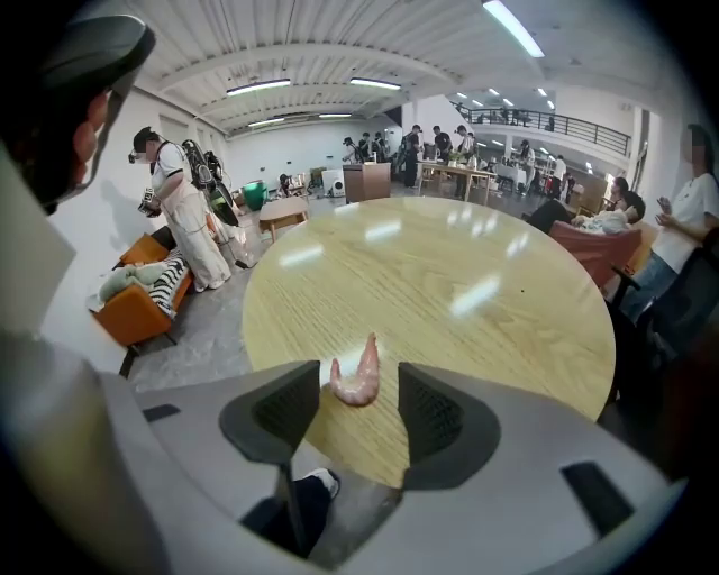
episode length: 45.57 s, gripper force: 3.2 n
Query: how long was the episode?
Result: the episode was 45.57 s long.
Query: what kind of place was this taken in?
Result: it's a big indoor room with white walls, tables and people around.
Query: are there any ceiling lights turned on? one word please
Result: yes
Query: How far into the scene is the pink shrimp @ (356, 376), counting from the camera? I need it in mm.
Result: Looks like 126 mm.
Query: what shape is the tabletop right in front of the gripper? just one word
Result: round
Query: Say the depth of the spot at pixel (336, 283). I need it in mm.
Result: I'd estimate 203 mm.
